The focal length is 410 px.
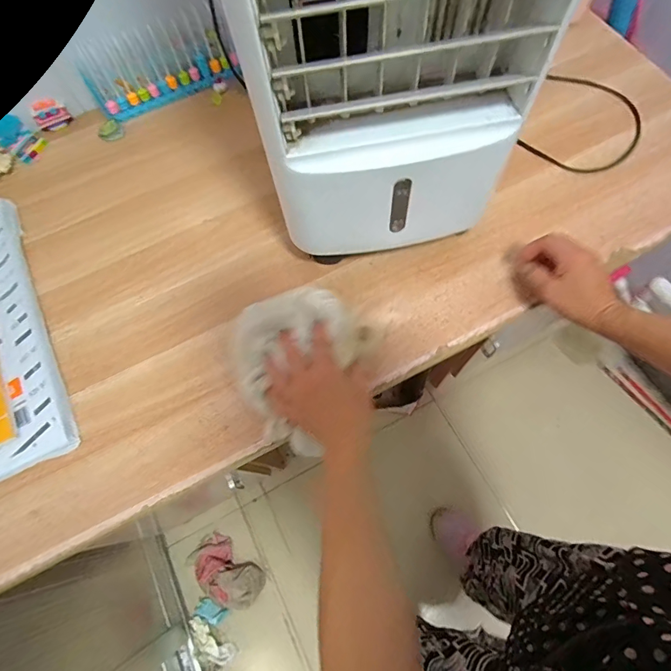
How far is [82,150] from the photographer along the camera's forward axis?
616mm

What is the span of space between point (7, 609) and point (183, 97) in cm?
85.4

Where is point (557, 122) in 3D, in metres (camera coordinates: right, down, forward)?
(0.335, -0.321, 0.614)

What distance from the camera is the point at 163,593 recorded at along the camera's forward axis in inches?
38.35

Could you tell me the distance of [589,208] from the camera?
0.542 metres

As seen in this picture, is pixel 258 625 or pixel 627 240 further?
pixel 258 625

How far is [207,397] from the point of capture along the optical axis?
47.0 centimetres

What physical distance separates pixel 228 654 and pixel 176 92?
46.93 inches

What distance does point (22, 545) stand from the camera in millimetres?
423

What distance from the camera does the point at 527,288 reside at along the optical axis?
0.468m

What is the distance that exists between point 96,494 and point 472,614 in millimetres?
939

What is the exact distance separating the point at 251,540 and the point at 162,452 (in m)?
0.735

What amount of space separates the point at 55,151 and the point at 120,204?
0.480ft

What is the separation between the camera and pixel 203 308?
50.9 cm

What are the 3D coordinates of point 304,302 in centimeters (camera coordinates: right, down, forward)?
(-3.5, -3.7, 46.0)

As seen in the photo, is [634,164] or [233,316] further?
[634,164]

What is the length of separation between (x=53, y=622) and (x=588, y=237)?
1050mm

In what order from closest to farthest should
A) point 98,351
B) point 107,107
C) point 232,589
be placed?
point 98,351 < point 107,107 < point 232,589

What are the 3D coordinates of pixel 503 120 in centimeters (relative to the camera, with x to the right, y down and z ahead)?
(14.1, -18.1, 34.2)

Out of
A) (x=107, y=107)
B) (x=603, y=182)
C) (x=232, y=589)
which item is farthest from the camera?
(x=232, y=589)

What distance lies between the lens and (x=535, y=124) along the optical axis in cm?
62.2

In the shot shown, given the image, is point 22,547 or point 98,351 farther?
point 98,351

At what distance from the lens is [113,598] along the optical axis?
2.789 feet
